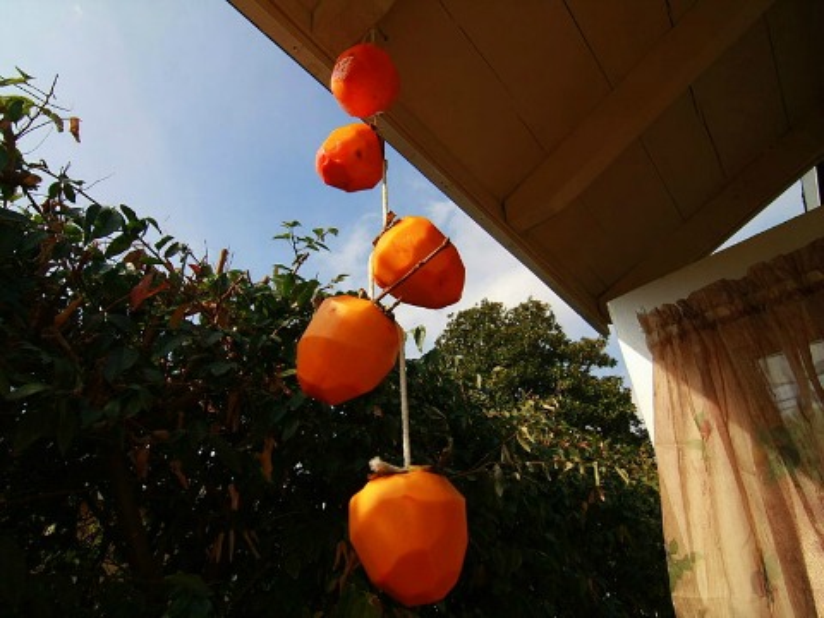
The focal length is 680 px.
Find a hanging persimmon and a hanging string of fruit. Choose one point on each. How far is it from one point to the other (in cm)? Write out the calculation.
Hanging persimmon: pixel (411, 534), depth ≈ 37.3 cm
Hanging string of fruit: pixel (369, 351), depth ≈ 41.2 cm
Gap in the image plane ≈ 10.2 cm
Depth gap = 41.2 - 37.3 = 3.9 cm
Total distance = sqrt(gap in the image plane^2 + depth gap^2) = sqrt(10.2^2 + 3.9^2) = 10.9 cm
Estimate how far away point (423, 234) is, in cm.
45.0
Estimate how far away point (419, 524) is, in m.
0.373
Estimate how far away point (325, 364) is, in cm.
40.7
